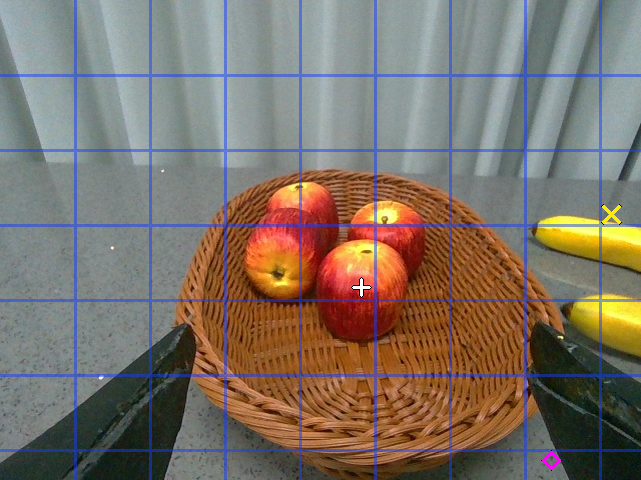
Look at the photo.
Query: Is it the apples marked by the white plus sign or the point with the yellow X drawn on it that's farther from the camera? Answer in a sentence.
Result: Probably the point with the yellow X drawn on it.
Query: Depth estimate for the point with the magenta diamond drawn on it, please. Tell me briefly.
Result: 0.228 meters.
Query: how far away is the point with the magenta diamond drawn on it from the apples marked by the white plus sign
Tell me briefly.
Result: Approximately 0.149 meters.
